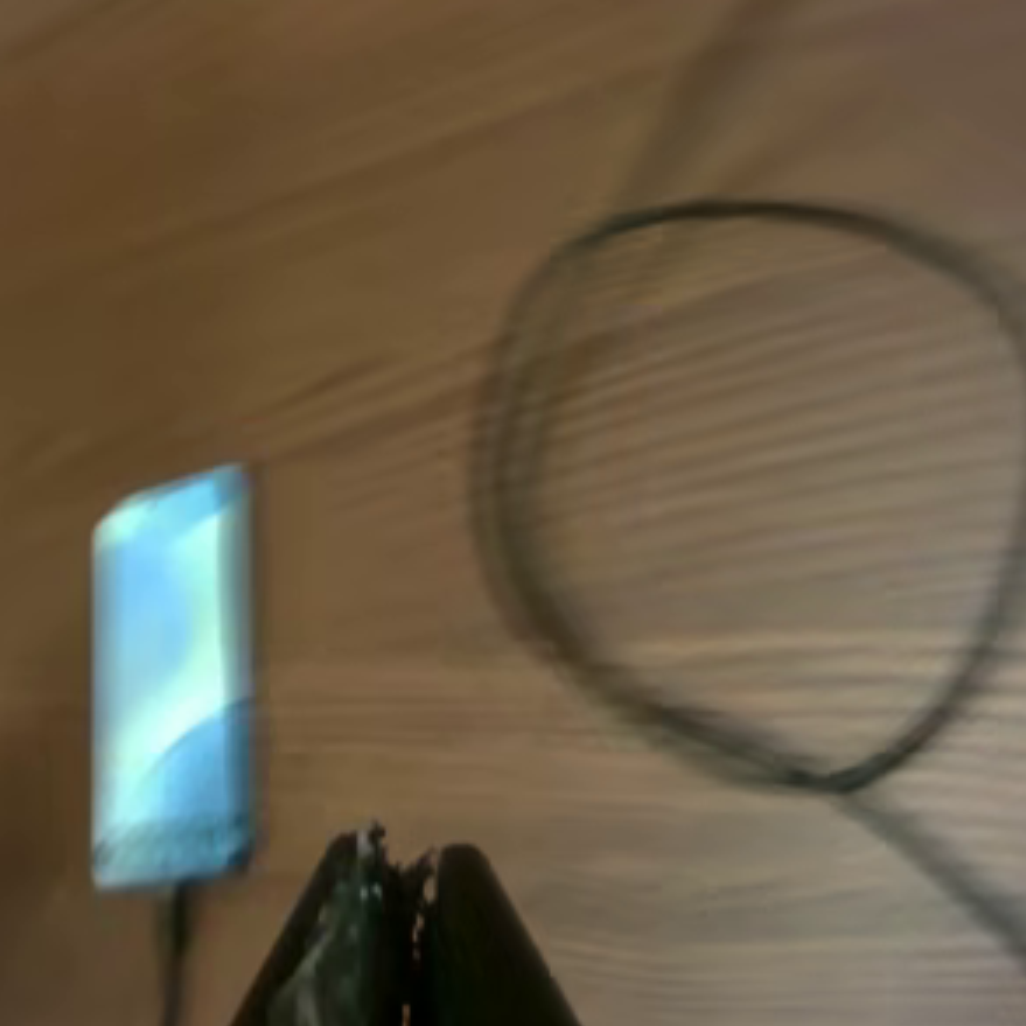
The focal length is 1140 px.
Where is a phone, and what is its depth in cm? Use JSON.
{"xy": [176, 824], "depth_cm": 43.2}
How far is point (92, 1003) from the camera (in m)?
0.44
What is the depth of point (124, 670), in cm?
46.8
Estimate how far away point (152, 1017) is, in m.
0.42
